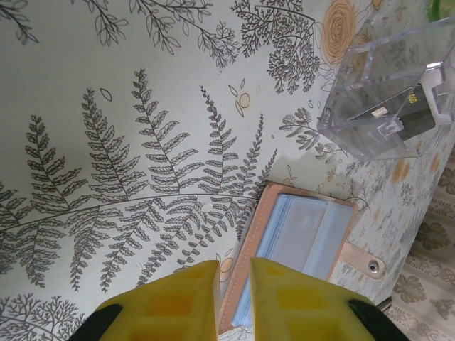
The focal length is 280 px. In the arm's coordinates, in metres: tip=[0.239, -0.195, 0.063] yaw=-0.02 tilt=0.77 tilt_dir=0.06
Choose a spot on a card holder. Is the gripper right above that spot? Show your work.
Card holder: pixel (299, 230)
Going straight down, the gripper lands at: (159, 217)
Error right in the picture ≈ 0.098 m
Error up in the picture ≈ -0.049 m
Picture right, in the arm's axes = (cos(yaw), sin(yaw)) = (cos(-0.02), sin(-0.02)) = (1.000, -0.020)
Picture up, in the arm's axes = (-sin(yaw), cos(yaw)) = (0.020, 1.000)
Move = error right * picture right + error up * picture up = 0.098 * (1.000, -0.020) + (-0.049) * (0.020, 1.000) = (0.097, -0.051) m
Target = tip + move = (0.239, -0.195) + (0.097, -0.051) = (0.336, -0.246) m
Distance to move = sqrt(0.097^2 + (-0.051)^2) = 0.110 m
Lined up (within 0.02 m)? 0.110 >= 0.02, so no
